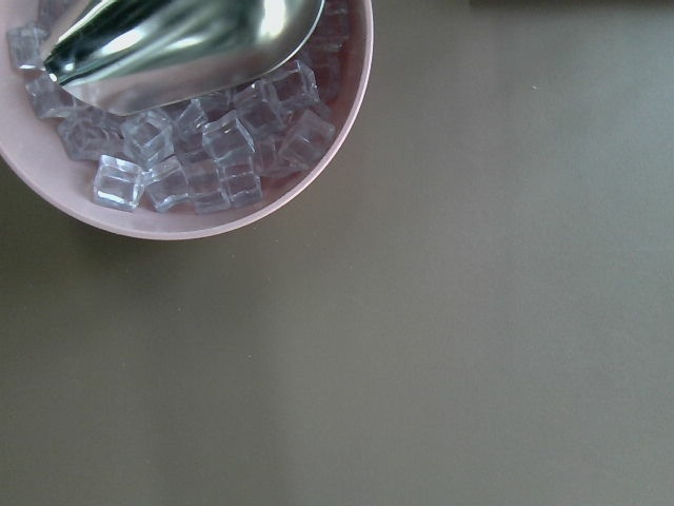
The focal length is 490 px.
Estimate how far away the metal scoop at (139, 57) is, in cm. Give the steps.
Physical size ≈ 13.0 cm
Edges: (41, 57), (291, 57)
Apparent size = 291 - 41 = 250 px
Depth = focal length · physical size / apparent size = 490 · 13.0 / 250 = 25.5 cm
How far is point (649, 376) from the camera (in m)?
0.340
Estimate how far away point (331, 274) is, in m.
0.336
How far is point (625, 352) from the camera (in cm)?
34.0
